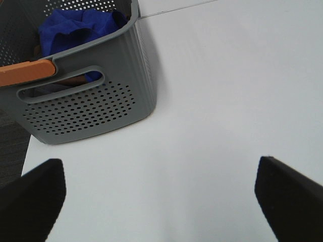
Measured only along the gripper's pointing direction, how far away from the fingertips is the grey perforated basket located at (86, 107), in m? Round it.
0.26
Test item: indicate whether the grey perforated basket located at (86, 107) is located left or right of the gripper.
left
